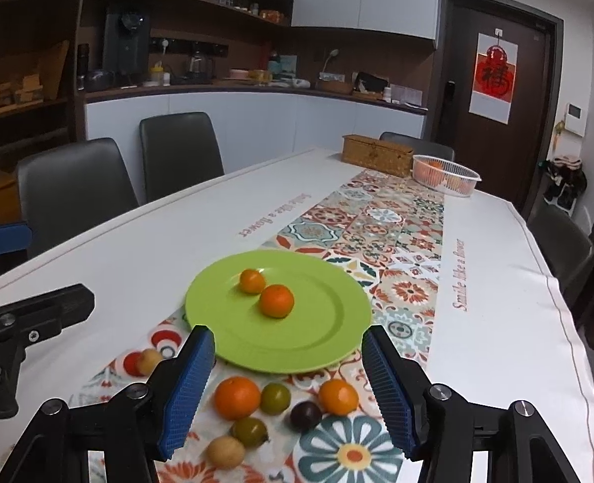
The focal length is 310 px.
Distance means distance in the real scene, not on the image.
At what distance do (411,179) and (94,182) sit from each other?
3.442 feet

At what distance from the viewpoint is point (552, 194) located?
154.1cm

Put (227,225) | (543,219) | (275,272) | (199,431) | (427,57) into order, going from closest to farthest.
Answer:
(199,431) → (275,272) → (227,225) → (543,219) → (427,57)

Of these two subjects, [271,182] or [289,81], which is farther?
[289,81]

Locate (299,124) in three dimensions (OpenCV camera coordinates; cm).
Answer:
(1.8, -83.9, 211.4)

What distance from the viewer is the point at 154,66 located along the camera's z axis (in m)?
1.33

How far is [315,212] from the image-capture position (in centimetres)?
65.3

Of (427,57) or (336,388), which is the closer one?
(336,388)

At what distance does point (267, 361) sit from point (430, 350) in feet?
0.63

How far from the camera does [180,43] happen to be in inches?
55.74

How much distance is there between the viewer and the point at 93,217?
2.567 ft

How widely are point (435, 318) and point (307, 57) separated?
233.4 centimetres

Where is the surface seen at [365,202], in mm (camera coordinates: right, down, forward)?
(170, -97, 750)

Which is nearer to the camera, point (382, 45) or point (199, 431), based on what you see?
point (199, 431)

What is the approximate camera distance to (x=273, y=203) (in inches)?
26.59

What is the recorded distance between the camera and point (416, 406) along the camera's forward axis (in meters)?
0.07

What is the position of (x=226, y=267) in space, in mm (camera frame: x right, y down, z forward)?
(-94, 34, 406)

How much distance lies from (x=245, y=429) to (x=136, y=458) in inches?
7.16

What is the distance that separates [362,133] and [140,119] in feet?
4.69

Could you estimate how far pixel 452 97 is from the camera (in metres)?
1.96

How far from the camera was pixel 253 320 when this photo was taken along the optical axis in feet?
1.12

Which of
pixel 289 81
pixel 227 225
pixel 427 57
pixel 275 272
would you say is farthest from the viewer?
pixel 289 81

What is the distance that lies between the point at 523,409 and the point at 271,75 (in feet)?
8.34
